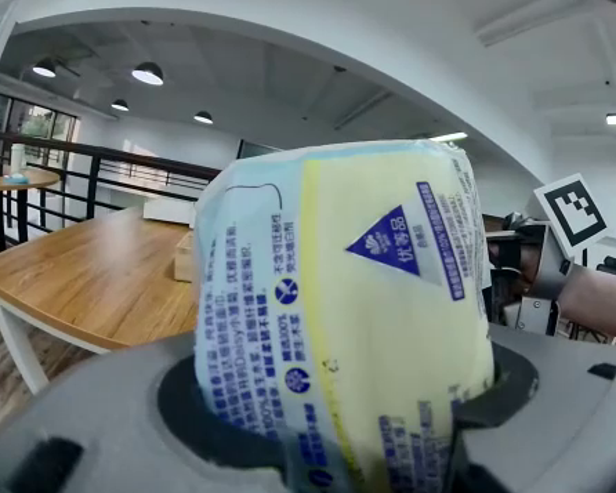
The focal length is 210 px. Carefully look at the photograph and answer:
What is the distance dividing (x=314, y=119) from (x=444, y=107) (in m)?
5.509

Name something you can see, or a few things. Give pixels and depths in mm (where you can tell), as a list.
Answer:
- packet (341,318)
- box (183,254): 443 mm

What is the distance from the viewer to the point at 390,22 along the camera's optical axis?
115.6cm

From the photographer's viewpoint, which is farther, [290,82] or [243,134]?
[243,134]

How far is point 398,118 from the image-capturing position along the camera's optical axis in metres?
4.290

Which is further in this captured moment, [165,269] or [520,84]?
[520,84]

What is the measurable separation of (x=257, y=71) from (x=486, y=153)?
5.811 m

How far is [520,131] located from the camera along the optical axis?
1695 mm

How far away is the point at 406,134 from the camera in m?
5.028

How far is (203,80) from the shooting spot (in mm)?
4695

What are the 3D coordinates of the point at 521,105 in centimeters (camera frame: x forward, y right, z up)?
(155.8, 296.8, 195.2)

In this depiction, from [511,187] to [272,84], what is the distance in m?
6.194

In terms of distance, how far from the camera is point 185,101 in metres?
5.171

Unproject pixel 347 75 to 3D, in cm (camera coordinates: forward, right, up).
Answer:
(336.5, 66.4, 349.9)

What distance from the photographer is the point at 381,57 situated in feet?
4.076

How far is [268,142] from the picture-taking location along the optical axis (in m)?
6.292

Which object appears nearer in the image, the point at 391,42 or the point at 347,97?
the point at 391,42

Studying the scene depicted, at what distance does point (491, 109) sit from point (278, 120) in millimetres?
5898
